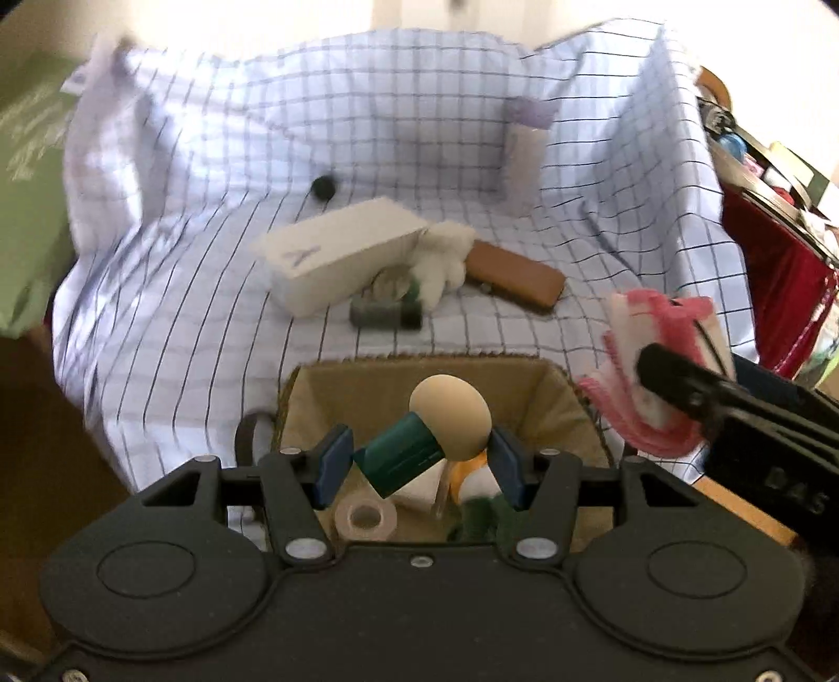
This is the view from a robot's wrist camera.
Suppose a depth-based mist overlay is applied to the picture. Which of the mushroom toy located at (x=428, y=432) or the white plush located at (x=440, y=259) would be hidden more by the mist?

the white plush

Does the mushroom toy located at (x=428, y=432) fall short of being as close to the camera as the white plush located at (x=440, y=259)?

no

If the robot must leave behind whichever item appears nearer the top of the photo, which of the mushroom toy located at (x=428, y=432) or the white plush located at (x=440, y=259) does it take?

the mushroom toy

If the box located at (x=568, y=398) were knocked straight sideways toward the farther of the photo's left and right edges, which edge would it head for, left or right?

left

